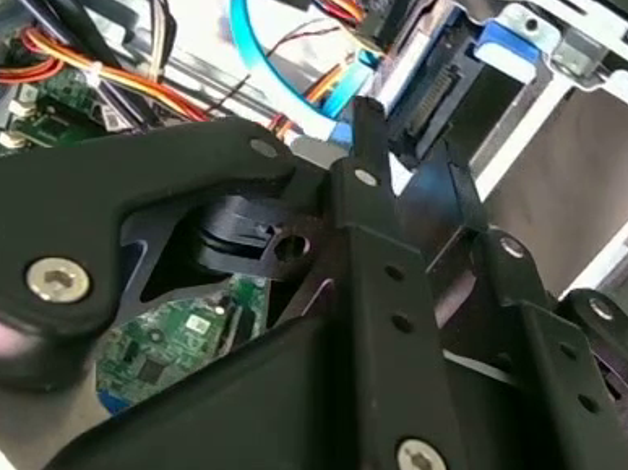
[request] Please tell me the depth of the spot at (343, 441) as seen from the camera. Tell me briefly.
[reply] The spot at (343, 441) sits about 6.9 cm away.
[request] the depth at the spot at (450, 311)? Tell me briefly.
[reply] Roughly 12.3 cm from the viewpoint.
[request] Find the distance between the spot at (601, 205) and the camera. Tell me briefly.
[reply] I'd say 23.6 cm.
